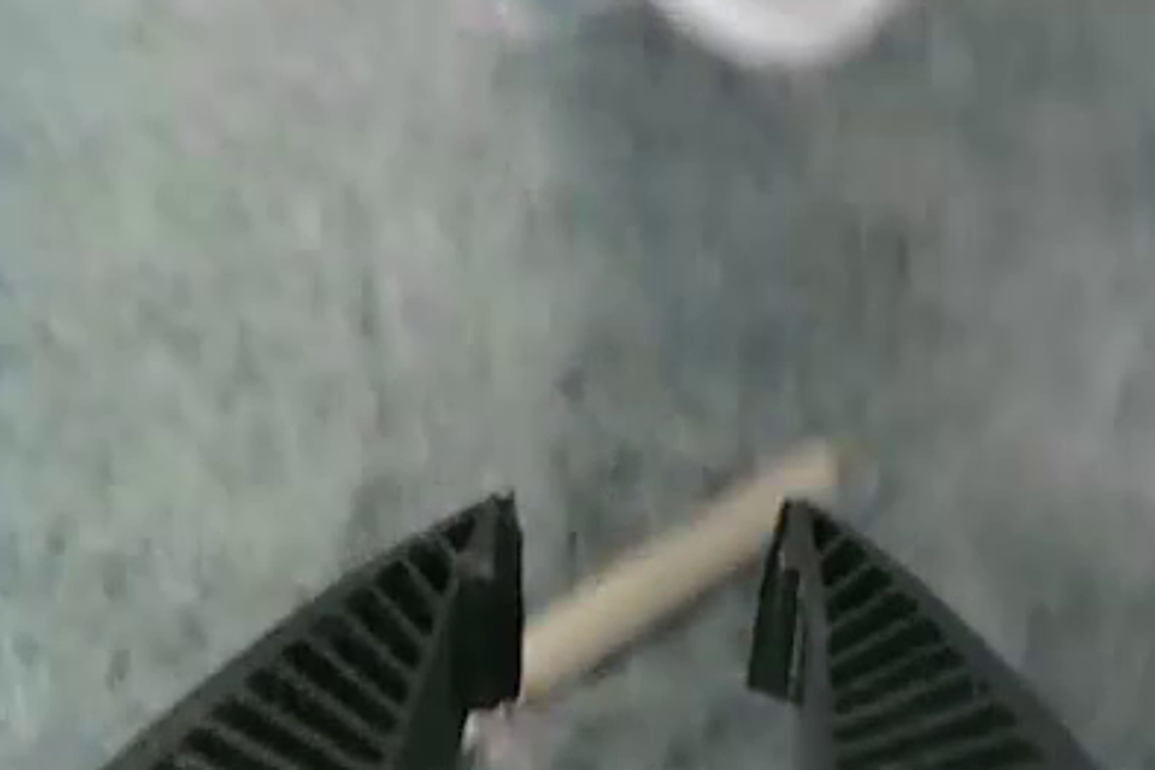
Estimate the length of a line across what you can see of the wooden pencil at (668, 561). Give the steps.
Actual span ≈ 1.4 cm
Edges: (650, 534), (695, 603)
Apparent span = √((695 − 650)² + (603 − 534)²) = 82 px
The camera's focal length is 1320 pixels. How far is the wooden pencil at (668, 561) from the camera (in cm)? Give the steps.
Distance = focal length × actual span ÷ apparent span = 1320 × 1.4 ÷ 82 = 22.5 cm
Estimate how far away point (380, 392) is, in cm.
25.7
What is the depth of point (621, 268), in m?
0.26
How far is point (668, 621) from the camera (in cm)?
22.3
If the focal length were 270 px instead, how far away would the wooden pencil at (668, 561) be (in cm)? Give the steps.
Distance = focal length × actual span ÷ apparent span = 270 × 1.4 ÷ 82 = 4.6 cm
